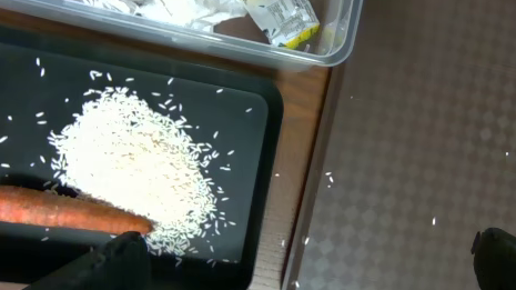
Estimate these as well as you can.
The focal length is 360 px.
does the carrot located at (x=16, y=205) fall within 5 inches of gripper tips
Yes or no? no
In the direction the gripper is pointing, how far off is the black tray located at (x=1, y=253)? 15 centimeters
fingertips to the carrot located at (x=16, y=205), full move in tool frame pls 23 centimeters left, 11 centimeters down and 15 centimeters forward
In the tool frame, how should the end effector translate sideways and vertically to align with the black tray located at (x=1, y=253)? 25 centimeters left and 16 centimeters down
